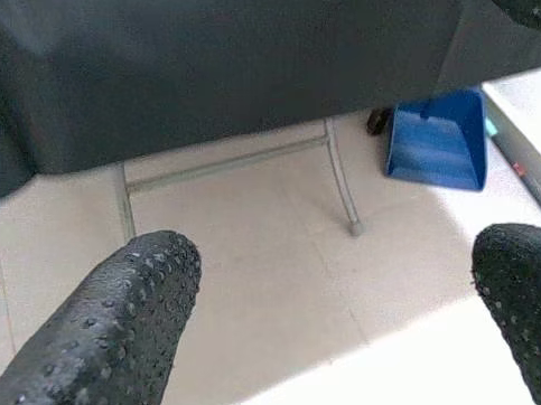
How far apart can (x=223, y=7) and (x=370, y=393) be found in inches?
28.20

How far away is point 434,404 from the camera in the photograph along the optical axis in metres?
0.763

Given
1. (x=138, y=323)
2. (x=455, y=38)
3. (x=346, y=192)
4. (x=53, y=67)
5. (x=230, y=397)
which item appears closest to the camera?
(x=138, y=323)

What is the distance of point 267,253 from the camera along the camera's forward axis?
35.03 inches

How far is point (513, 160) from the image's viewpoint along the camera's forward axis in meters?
1.097

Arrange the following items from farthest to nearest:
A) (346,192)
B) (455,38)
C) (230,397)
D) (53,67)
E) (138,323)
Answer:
(346,192)
(230,397)
(455,38)
(53,67)
(138,323)

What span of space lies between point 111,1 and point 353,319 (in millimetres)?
736

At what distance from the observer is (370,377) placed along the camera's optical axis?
2.572ft

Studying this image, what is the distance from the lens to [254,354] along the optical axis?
0.794 meters

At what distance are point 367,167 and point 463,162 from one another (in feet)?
0.780

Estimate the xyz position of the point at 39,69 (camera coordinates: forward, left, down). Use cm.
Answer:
(22.2, 10.9, -6.3)

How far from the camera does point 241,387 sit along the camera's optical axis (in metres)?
0.763

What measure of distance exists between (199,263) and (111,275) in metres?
0.030

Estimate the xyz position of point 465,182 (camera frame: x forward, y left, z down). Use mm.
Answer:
(1019, -452, -46)

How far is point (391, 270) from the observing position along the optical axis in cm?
89.9

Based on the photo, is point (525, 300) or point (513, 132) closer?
point (525, 300)

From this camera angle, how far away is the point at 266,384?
2.520 feet

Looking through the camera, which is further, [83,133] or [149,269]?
[83,133]

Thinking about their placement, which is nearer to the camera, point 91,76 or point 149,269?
point 149,269

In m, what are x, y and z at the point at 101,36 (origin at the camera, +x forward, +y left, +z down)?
(0.220, 0.080, -0.079)

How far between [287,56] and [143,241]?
197 millimetres

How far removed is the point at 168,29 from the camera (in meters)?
0.229
